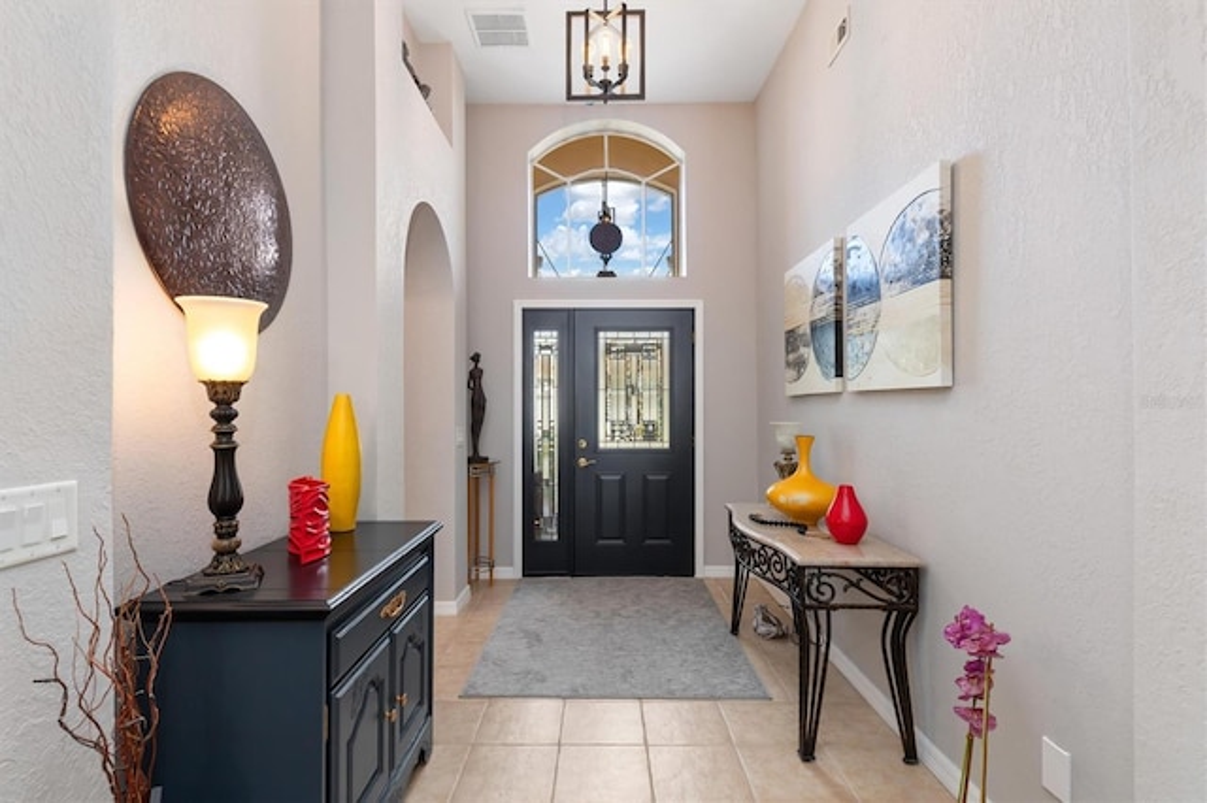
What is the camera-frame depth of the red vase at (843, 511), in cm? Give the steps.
Opposite edges: (846, 483), (846, 545)
Actual span across the line of sight ≈ 25.8 cm
Span in the image = 545 - 483 = 62 px
Focal length ≈ 610 px
Depth = focal length * actual span / span in the image = 610 * 25.8 / 62 = 253.8 cm
